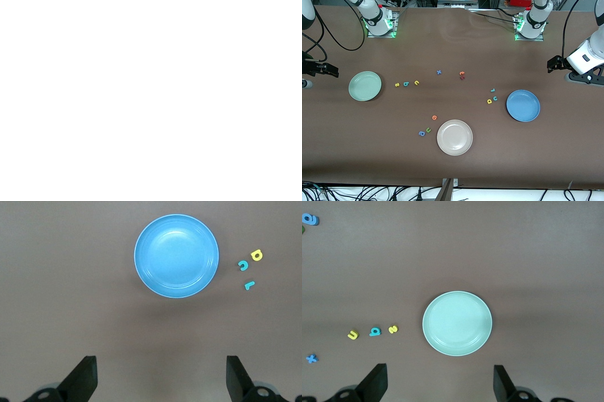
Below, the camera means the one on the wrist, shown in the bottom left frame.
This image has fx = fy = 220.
lateral gap from the fingertips to the blue plate at (177, 256): right by 0.01 metres
Wrist image vertical direction from the gripper axis for the blue plate at (177, 256): up
the blue plate at (177, 256) axial distance ahead of gripper: 0.38 metres
